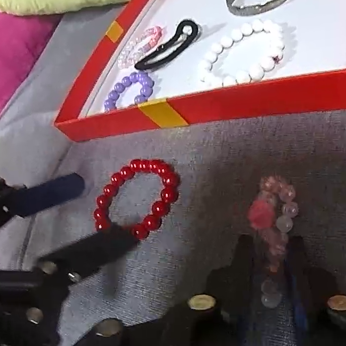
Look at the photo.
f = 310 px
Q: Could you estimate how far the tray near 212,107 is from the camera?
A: 7.0 inches
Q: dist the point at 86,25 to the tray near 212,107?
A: 16.6 inches
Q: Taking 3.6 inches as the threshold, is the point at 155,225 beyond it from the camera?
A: Yes
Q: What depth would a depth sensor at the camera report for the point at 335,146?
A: 5.4 inches
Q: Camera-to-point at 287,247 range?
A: 4.2 inches
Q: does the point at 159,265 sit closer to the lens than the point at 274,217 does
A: No
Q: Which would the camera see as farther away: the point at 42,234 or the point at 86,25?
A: The point at 86,25
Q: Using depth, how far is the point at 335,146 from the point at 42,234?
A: 9.2 inches
